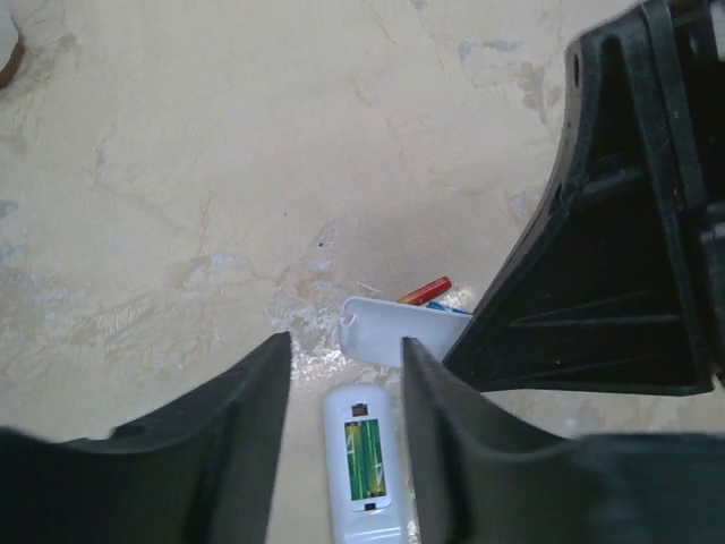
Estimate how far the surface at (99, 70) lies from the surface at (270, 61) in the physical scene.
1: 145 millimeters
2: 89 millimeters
1
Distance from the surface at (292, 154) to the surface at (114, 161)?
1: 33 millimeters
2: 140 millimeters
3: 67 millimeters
2
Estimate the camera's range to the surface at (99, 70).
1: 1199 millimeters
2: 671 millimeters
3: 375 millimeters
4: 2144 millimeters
3
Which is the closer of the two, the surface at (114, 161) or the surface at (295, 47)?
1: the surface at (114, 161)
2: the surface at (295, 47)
1
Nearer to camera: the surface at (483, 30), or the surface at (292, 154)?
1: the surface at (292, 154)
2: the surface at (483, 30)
1
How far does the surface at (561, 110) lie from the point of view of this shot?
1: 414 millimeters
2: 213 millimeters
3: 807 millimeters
1
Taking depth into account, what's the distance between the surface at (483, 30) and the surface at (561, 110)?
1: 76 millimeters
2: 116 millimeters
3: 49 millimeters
2
